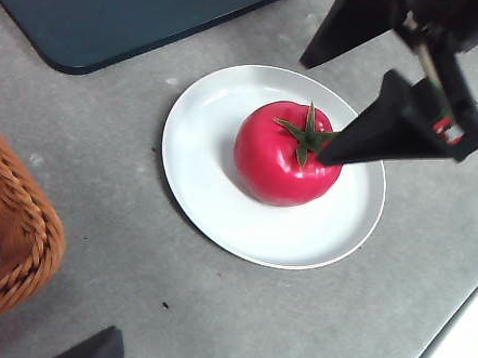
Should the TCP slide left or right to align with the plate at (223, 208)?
Confirmed: left.

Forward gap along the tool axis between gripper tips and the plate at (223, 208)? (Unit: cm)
25.2 centimeters forward.

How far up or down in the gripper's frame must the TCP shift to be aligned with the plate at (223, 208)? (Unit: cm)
Move the gripper 5.3 centimeters down.

